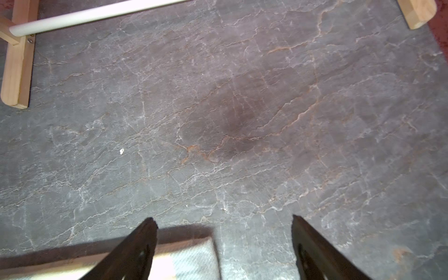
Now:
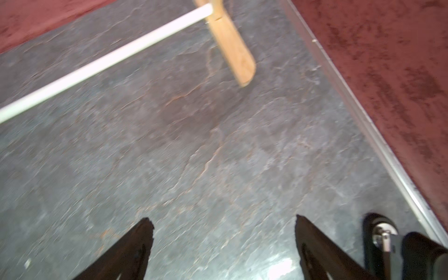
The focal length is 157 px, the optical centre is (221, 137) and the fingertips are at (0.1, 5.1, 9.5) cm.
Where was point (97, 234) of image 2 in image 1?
[184, 146]
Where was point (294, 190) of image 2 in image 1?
[388, 166]
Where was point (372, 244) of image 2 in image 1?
out of view
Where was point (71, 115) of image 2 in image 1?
[182, 40]
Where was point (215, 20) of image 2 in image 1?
out of view
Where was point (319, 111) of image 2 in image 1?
[432, 97]
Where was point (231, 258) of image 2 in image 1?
[308, 209]
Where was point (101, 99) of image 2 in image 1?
[210, 34]
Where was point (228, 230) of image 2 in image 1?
[309, 182]
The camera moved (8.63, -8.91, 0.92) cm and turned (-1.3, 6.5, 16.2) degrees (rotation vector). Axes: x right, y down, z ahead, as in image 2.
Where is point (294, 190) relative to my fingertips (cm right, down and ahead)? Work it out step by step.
Match in image 1: (388, 166)
Lens distortion: small
With the camera's turn undone = (388, 166) rotated by (1.3, -6.5, -16.2) degrees = (355, 119)
Disparity in y = 119 − 190 = -71 px
Pixels from centre = 119 − 137 = -18 px
Depth = (focal length × move down − pixels from centre × move ahead) ÷ disparity = (157 × (-8.91) − (-18) × 0.92) ÷ (-71) = (-1398.87 − (-16.56)) ÷ (-71) = -1382.31 ÷ (-71) = 19.5 cm
Right of the camera ≈ 9.0 cm
Down from the camera ≈ 6.1 cm
Offset = (right, down, depth) − fingertips = (9.0, 6.1, 19.5) − (0.1, 5.1, 9.5) = (8.9, 1.0, 10.0) cm
Between the fingers? no
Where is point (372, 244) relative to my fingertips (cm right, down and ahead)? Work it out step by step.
Match in image 1: out of view, so can't triangulate
Depth by eye ≈ 18.4 cm
Right of the camera ≈ 17.7 cm
Down from the camera ≈ 11.7 cm
Offset = (right, down, depth) − fingertips = (17.7, 11.7, 18.4) − (0.1, 5.1, 9.5) = (17.6, 6.6, 8.9) cm
Between the fingers? no
